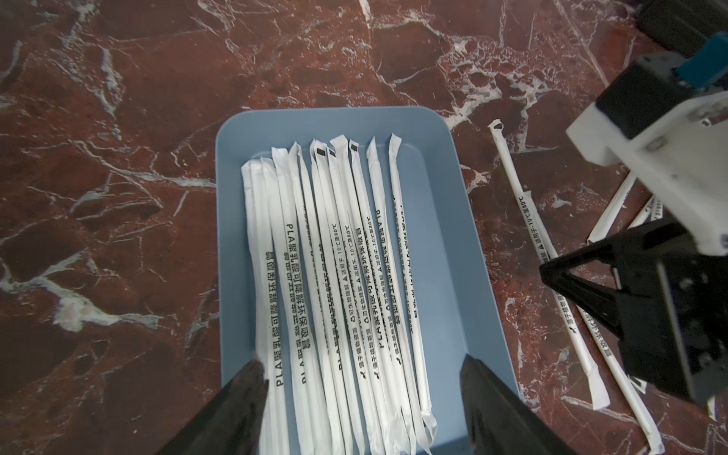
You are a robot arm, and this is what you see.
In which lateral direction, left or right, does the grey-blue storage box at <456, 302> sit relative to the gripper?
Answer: It's right for the grey-blue storage box at <456, 302>.
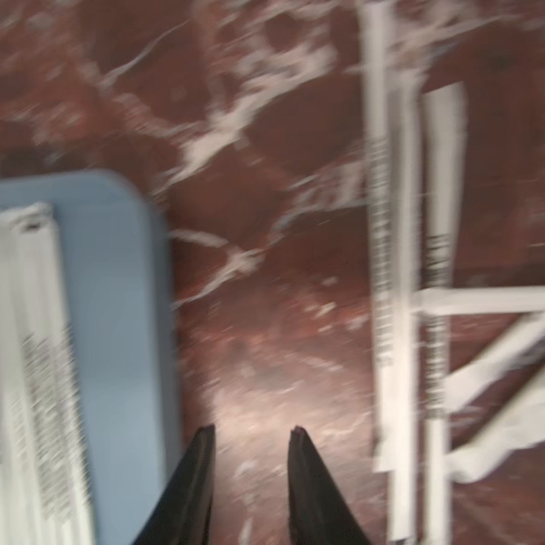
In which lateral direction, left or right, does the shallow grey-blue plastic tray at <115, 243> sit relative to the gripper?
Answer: It's left for the shallow grey-blue plastic tray at <115, 243>.
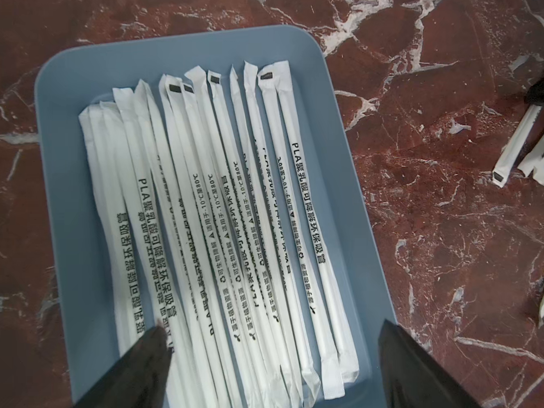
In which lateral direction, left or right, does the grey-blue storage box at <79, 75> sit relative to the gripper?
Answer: It's left for the grey-blue storage box at <79, 75>.
